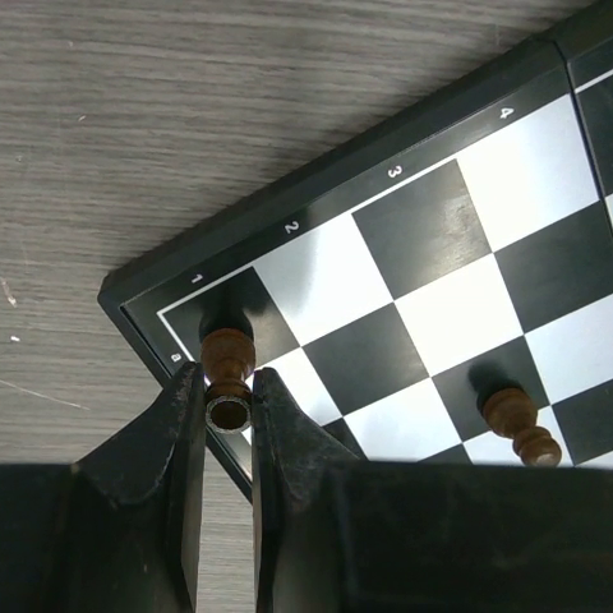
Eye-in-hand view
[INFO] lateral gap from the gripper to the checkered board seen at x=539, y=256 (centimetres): right by 9.2
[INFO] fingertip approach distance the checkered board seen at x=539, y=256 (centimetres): 3.3
